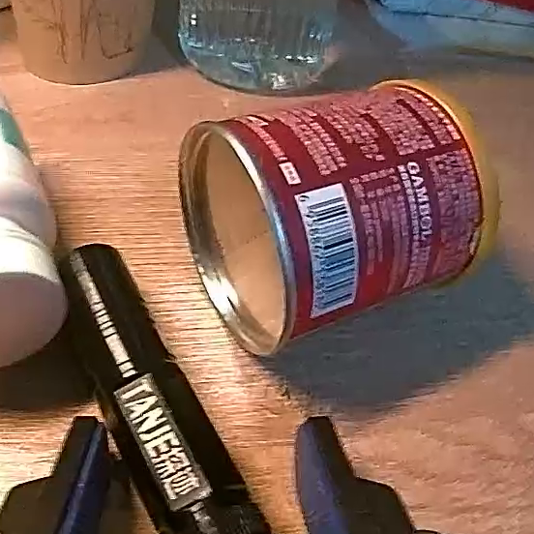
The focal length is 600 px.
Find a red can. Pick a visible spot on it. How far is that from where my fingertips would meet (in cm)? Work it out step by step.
Where the fingertips would meet: at (205, 438), depth ≈ 12.9 cm
Red can: at (330, 208), depth ≈ 11.4 cm
Forward = object depth − fingertip depth = 11.4 − 12.9 = -1.5 cm
Right of the fingertips ≈ 2.4 cm
Down from the fingertips ≈ -4.9 cm
Distance = √(forward² + right² + down²) = √((-1.5)² + 2.4² + (-4.9)²) = 5.7 cm
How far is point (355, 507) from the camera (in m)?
0.088
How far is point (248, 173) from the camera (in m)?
0.114
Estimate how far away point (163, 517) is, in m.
0.108
